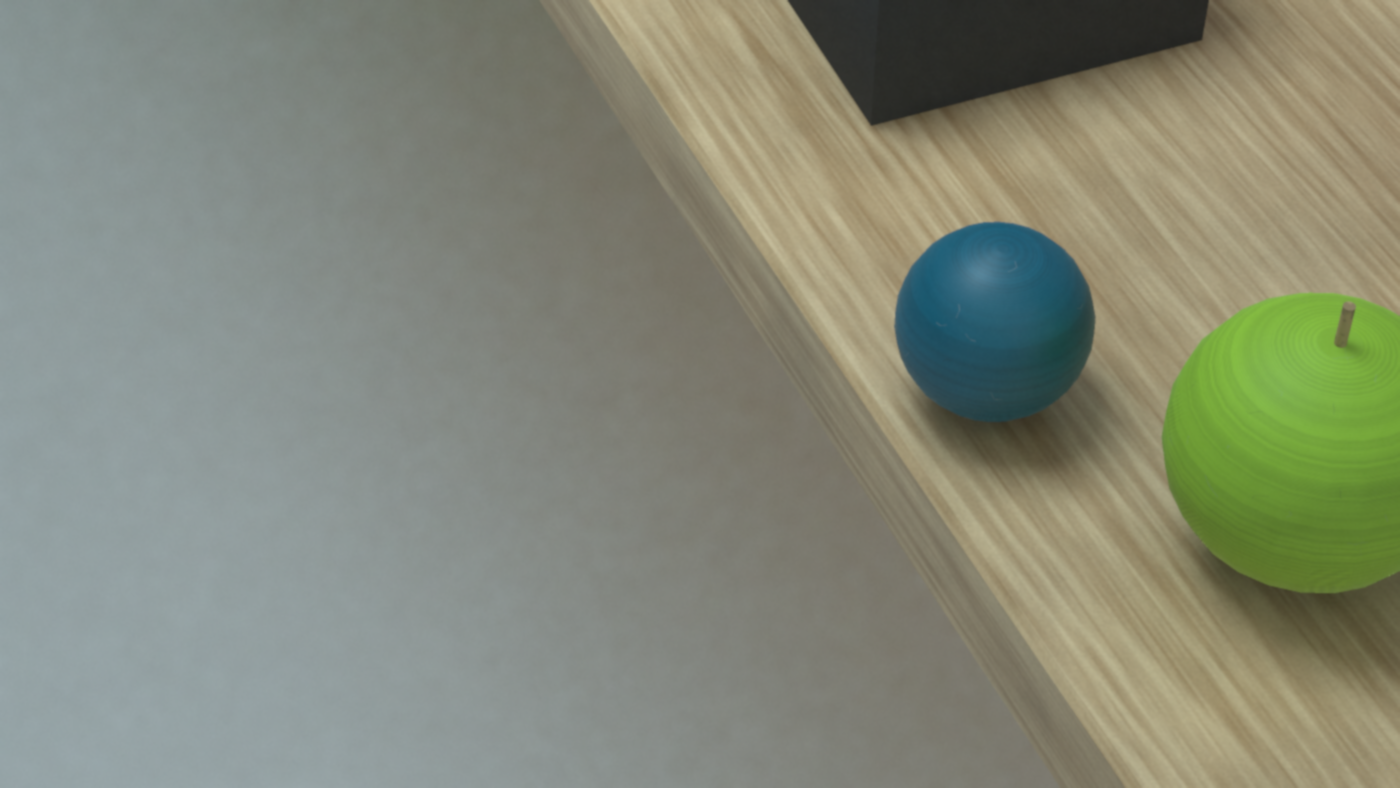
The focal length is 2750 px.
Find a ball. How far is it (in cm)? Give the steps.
Pixel: (994, 321)
Endpoints: (950, 410), (1039, 232)
Apparent span = √((1039 − 950)² + (410 − 232)²) = 199 px
Actual span ≈ 4.2 cm
Distance from the camera = focal length × actual span ÷ apparent span = 2750 × 4.2 ÷ 199 = 58.0 cm
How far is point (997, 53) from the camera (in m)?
0.664
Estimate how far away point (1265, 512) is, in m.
0.533
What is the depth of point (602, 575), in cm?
137.1
